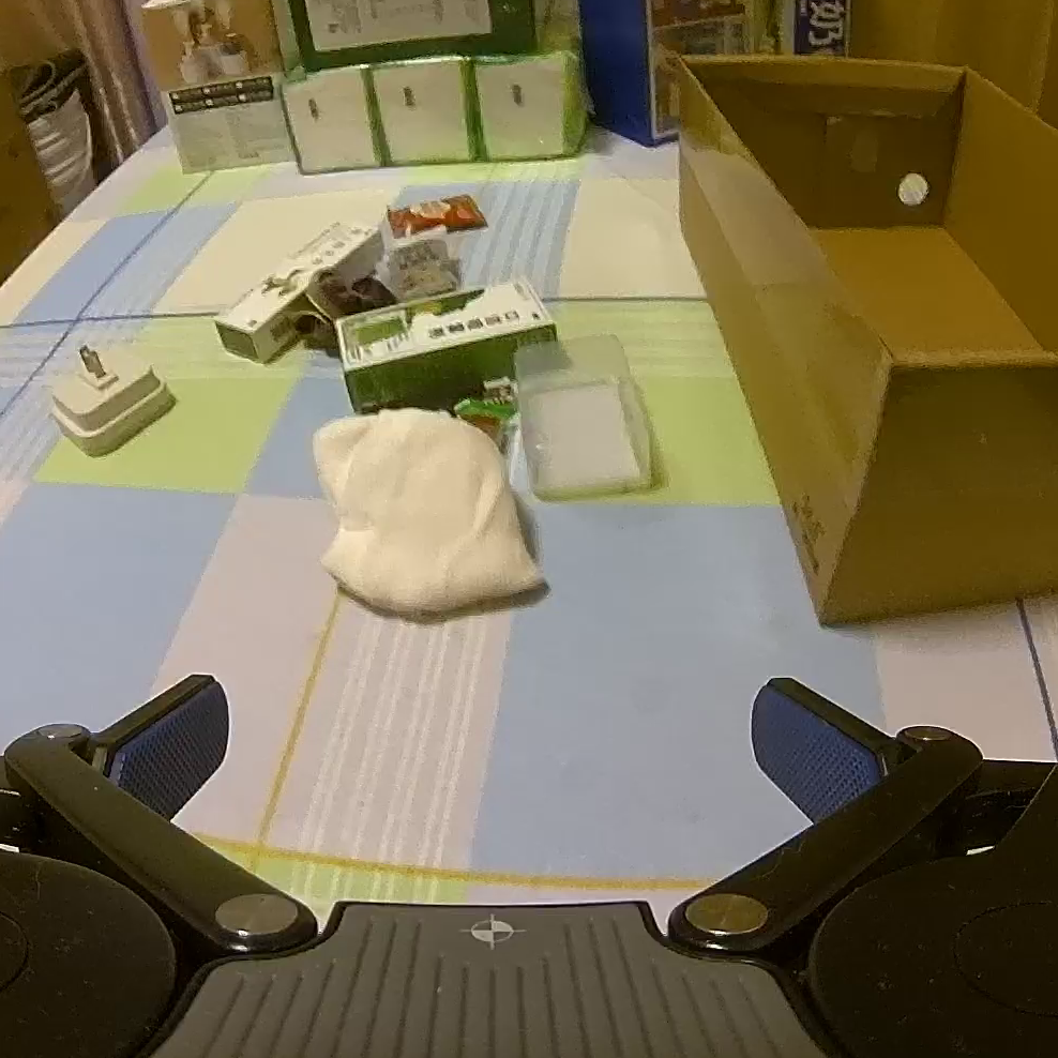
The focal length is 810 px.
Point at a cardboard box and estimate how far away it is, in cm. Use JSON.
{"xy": [1001, 376], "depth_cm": 20.9}
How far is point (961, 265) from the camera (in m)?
0.47
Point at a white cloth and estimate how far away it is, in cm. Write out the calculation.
Position in the image: (418, 492)
Opposite edges: (398, 409), (441, 612)
Span in the image = sqrt((441 - 398)^2 + (612 - 409)^2) = 208 px
True span ≈ 8.5 cm
Depth = focal length * true span / span in the image = 810 * 8.5 / 208 = 33.1 cm
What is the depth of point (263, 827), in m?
0.27
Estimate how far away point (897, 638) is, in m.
0.29
